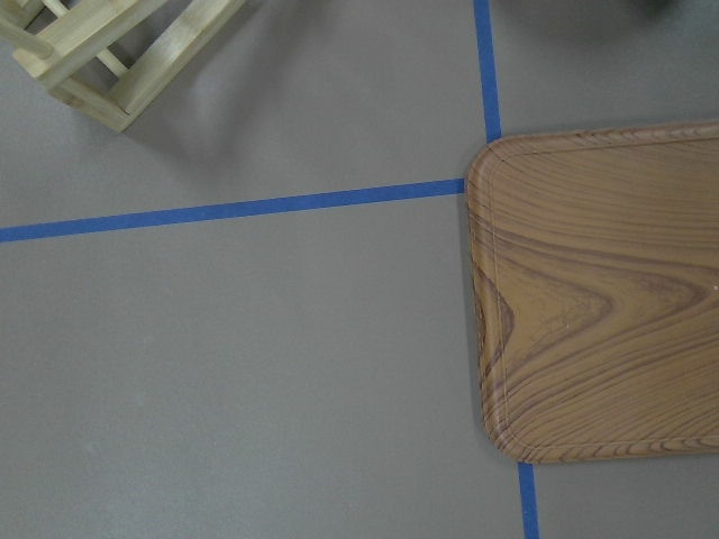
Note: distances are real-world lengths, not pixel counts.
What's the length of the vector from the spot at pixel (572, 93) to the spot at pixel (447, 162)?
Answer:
3.7 in
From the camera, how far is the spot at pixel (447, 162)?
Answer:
13.9 in
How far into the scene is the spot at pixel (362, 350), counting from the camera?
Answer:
14.1 in
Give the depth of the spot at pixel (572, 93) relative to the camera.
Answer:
13.7 in
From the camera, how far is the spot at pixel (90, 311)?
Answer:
14.4 in
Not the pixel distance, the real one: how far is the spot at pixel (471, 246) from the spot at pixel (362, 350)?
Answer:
4.0 in
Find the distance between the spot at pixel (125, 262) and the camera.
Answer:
14.3 in
